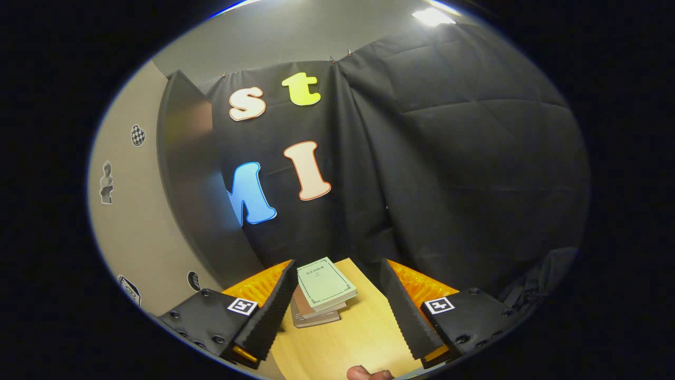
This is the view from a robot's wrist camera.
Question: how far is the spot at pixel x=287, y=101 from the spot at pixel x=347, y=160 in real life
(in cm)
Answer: 49.9

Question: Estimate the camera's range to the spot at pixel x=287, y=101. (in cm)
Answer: 75.9

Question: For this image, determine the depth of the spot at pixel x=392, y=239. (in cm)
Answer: 84.9

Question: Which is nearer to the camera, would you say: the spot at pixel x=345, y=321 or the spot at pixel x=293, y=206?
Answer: spot at pixel x=345, y=321

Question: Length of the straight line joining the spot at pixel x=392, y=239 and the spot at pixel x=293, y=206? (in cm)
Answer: 55.1

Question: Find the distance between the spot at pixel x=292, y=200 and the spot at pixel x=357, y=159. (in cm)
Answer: 39.4

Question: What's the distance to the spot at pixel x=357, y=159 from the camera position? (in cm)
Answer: 83.4

